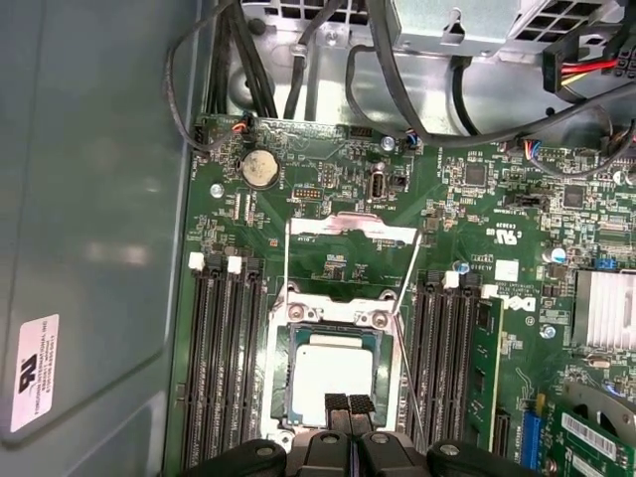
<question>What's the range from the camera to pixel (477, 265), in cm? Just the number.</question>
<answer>22.4</answer>
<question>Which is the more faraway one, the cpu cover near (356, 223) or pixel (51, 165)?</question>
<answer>cpu cover near (356, 223)</answer>
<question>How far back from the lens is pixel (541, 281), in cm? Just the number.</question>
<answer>22.4</answer>
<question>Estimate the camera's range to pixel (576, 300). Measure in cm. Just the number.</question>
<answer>22.1</answer>
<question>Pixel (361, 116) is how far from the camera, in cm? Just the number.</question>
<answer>23.7</answer>
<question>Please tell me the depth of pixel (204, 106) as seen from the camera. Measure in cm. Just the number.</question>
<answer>23.6</answer>
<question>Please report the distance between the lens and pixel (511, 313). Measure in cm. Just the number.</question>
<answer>22.3</answer>
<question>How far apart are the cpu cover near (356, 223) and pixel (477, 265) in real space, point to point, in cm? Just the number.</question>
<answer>7.3</answer>
